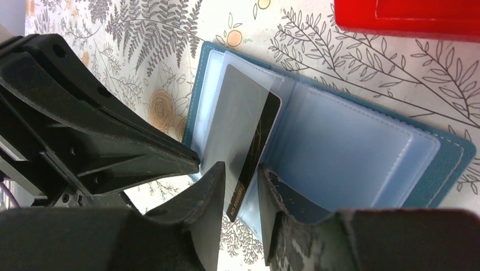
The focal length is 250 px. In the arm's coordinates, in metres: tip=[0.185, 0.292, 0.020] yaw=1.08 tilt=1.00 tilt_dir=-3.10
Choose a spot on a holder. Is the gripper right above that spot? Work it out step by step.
Holder: at (455, 158)
Spot straight below the gripper: (243, 167)
Gap right in the picture ≈ 0.100 m
Gap up in the picture ≈ 0.013 m
Picture right, in the arm's axes = (cos(yaw), sin(yaw)) = (cos(1.08), sin(1.08)) = (0.471, 0.882)
Picture up, in the arm's axes = (-sin(yaw), cos(yaw)) = (-0.882, 0.471)
Move = gap right · picture right + gap up · picture up = 0.100 · (0.471, 0.882) + 0.013 · (-0.882, 0.471) = (0.036, 0.094) m
New position = tip + move = (0.185, 0.292) + (0.036, 0.094) = (0.221, 0.386) m
Distance to move = √(0.036² + 0.094²) = 0.101 m
Lined up (within 0.02 m)? 0.101 ≥ 0.02, so no
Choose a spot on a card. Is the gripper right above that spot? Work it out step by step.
Card: at (249, 130)
Spot straight below the gripper: (243, 167)
Gap right in the picture ≈ 0.005 m
Gap up in the picture ≈ 0.023 m
Picture right, in the arm's axes = (cos(yaw), sin(yaw)) = (cos(1.08), sin(1.08)) = (0.471, 0.882)
Picture up, in the arm's axes = (-sin(yaw), cos(yaw)) = (-0.882, 0.471)
Move = gap right · picture right + gap up · picture up = 0.005 · (0.471, 0.882) + 0.023 · (-0.882, 0.471) = (-0.018, 0.015) m
New position = tip + move = (0.185, 0.292) + (-0.018, 0.015) = (0.167, 0.307) m
Distance to move = √((-0.018)² + 0.015²) = 0.023 m
Lined up (within 0.02 m)? 0.023 ≥ 0.02, so no
